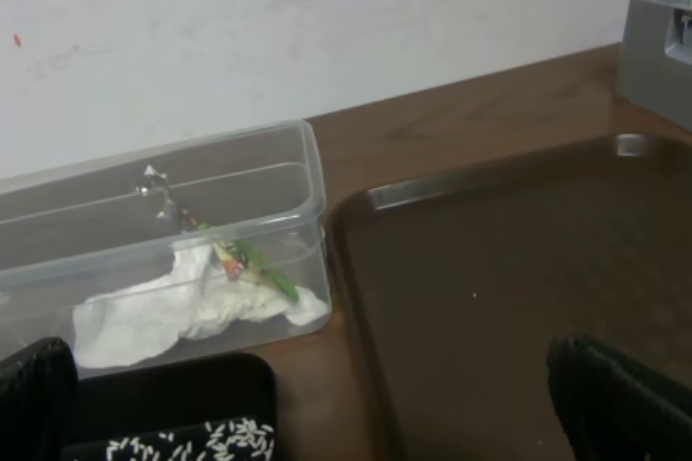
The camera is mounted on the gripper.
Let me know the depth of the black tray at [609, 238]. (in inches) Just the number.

14

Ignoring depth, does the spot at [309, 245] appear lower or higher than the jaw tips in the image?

higher

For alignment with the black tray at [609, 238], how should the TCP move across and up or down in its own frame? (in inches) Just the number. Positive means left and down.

(-8, 5)

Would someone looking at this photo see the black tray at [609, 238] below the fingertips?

no

